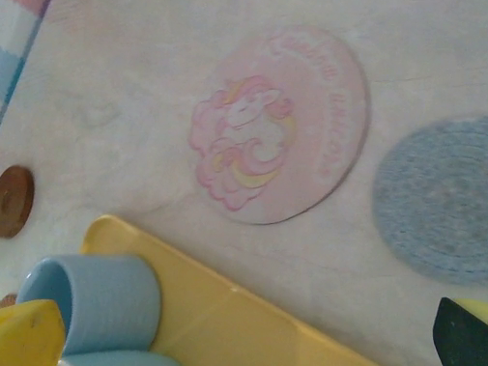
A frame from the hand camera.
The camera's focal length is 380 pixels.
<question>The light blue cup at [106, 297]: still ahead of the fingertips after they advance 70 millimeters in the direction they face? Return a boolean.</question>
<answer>true</answer>
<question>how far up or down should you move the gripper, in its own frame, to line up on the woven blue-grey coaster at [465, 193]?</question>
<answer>It's 3.9 centimeters down in the gripper's frame.</answer>
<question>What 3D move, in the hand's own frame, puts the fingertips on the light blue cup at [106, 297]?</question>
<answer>The gripper should go 11.2 centimeters left, 15.0 centimeters down and 16.1 centimeters forward.</answer>
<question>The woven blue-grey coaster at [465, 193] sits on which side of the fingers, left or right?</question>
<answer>I'm going with right.</answer>
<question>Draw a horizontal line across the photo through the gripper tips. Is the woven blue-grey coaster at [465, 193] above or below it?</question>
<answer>In the photo, the woven blue-grey coaster at [465, 193] is above the gripper tips.</answer>
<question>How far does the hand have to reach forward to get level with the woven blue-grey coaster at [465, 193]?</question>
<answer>About 13.5 centimeters, forward only.</answer>
